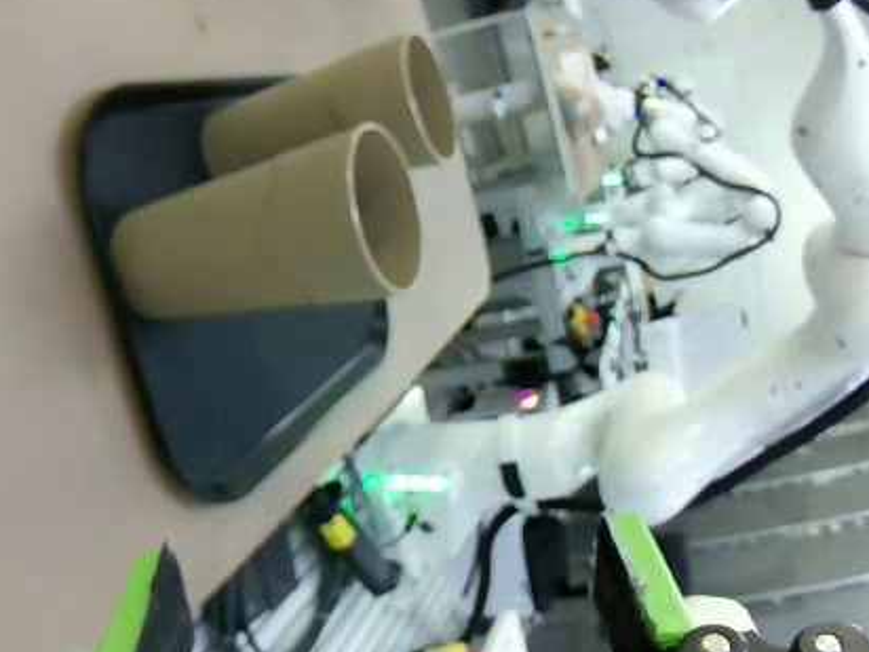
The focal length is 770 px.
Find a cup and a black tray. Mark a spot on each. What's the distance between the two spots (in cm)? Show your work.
Cup: at (387, 85), depth ≈ 44.0 cm
Black tray: at (237, 387), depth ≈ 50.6 cm
Difference across the image ≈ 21.0 cm
Depth difference = 50.6 - 44.0 = 6.6 cm
Distance = sqrt(difference across the image^2 + depth difference^2) = sqrt(21.0^2 + 6.6^2) = 22.0 cm
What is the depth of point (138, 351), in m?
0.414
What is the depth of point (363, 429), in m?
0.655
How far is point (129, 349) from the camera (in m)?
0.416
